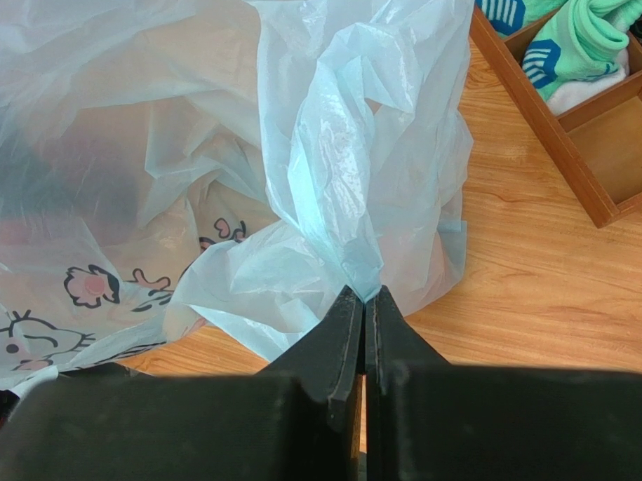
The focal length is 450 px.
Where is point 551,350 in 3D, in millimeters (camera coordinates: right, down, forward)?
(192, 91, 358)

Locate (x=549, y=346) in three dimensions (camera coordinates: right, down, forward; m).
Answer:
(0.191, 0.089, 0.359)

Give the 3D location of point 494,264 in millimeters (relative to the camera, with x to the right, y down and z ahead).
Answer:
(154, 22, 387)

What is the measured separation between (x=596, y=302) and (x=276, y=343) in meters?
0.303

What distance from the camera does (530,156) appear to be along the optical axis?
15.49 inches

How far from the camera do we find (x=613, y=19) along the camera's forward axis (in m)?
0.317

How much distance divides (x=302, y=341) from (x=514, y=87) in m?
0.374

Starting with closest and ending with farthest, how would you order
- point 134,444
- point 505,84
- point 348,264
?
point 134,444 < point 348,264 < point 505,84

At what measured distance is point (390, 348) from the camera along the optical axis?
0.090m

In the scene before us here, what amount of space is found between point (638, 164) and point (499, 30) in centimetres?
16.7

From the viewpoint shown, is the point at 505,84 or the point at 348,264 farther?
the point at 505,84

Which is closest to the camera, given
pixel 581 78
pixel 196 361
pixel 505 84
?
pixel 581 78

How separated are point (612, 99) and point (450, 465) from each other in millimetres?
421

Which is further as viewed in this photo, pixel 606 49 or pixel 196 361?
pixel 196 361

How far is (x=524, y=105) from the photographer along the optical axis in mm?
385

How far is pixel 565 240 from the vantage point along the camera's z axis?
0.370m

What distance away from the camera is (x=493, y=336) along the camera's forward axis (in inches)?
14.82

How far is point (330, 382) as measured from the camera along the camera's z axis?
0.074 metres

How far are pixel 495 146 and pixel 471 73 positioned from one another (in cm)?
7.9

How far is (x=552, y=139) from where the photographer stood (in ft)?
1.178

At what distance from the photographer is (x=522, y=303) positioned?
373 millimetres

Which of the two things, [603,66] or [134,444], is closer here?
[134,444]

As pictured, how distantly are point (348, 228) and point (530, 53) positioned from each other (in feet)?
1.123
